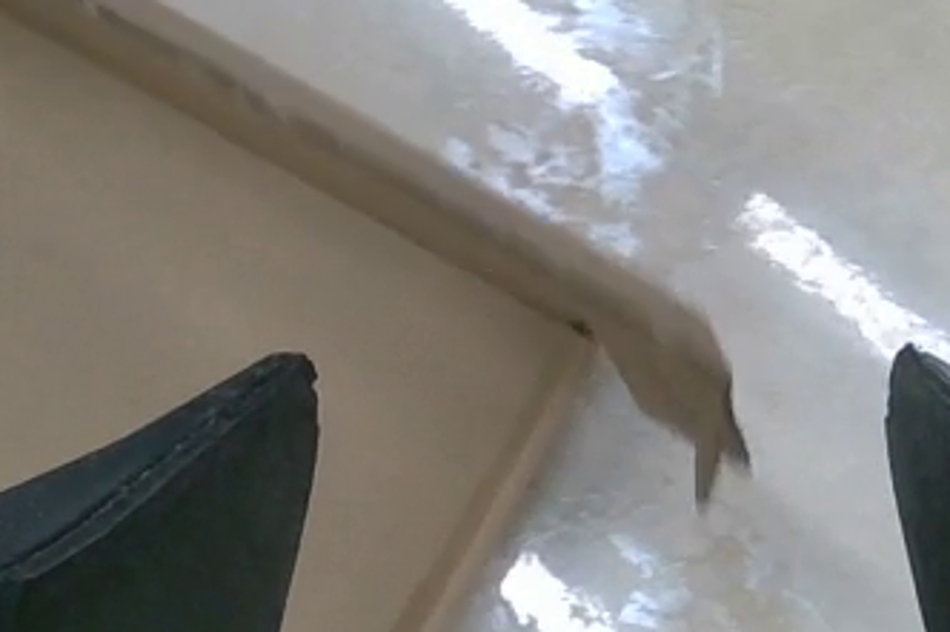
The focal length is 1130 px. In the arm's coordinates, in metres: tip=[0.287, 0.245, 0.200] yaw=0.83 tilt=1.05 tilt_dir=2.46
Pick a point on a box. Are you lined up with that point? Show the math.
Box: pixel (32, 210)
Going straight down, the gripper lands at: (670, 403)
Offset right in the picture ~ -0.196 m
Offset up in the picture ~ 0.059 m
Picture right, in the arm's axes = (cos(yaw), sin(yaw)) = (cos(0.83), sin(0.83)) = (0.675, 0.738)
Picture up, in the arm's axes = (-sin(yaw), cos(yaw)) = (-0.738, 0.675)
Move = offset right * picture right + offset up * picture up = -0.196 * (0.675, 0.738) + 0.059 * (-0.738, 0.675) = (-0.176, -0.105) m
Target = tip + move = (0.287, 0.245) + (-0.176, -0.105) = (0.111, 0.140) m
Length of the move = sqrt((-0.176)**2 + (-0.105)**2) = 0.205 m
Lined up (within 0.02 m)? 0.205 >= 0.02, so no
